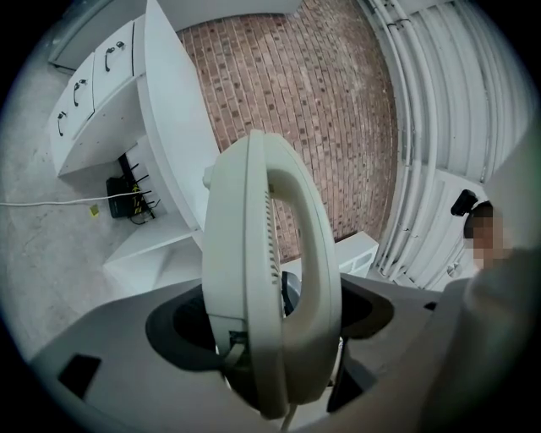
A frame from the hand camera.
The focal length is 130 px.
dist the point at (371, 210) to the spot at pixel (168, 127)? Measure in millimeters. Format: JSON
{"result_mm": 1762}
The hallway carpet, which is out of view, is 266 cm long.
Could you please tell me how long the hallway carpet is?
The hallway carpet is 266 cm long.
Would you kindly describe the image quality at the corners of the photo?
The corners are dark, and the view looks curved like that of a wide-angle lens.
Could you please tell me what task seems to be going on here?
Holding a cream-coloured object
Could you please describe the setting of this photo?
It is an indoor room with white furniture and an area of reddish-brown brick.
